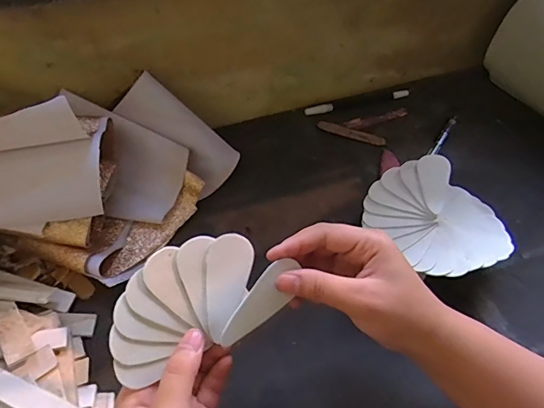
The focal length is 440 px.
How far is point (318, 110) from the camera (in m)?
0.57
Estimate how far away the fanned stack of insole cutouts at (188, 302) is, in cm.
28.3
